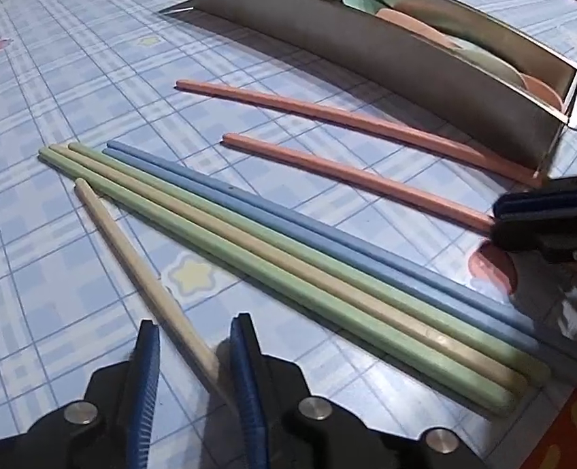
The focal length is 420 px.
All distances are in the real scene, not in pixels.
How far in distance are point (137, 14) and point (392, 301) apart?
0.933 feet

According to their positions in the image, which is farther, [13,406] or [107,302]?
[107,302]

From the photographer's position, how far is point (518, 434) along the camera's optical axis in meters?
0.11

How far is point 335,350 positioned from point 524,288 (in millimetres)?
85

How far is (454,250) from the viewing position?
15.9 cm

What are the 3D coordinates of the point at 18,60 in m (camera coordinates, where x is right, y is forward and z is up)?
(-0.189, 0.239, 0.129)

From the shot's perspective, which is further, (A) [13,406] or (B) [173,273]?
(B) [173,273]

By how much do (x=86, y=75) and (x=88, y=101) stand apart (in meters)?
0.03

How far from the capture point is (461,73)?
0.603ft

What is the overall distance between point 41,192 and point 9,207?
0.02 m

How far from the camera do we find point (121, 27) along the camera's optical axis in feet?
0.88

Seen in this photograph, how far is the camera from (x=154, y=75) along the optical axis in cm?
22.2

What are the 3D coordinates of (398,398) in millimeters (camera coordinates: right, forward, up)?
(36, 121, -50)

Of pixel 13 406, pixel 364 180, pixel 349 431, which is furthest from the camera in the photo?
pixel 364 180

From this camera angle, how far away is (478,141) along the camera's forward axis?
0.20 meters

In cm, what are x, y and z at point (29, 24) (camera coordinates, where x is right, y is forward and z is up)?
(-21.6, 28.2, 18.8)

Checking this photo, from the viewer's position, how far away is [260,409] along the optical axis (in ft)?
0.26

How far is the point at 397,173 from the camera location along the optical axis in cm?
18.2

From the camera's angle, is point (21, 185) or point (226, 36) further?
point (226, 36)

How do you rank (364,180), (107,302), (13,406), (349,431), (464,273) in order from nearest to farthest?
(349,431) → (13,406) → (107,302) → (464,273) → (364,180)

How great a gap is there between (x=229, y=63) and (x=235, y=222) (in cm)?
12.4

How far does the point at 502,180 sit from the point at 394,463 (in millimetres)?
159

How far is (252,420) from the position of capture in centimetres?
7.9
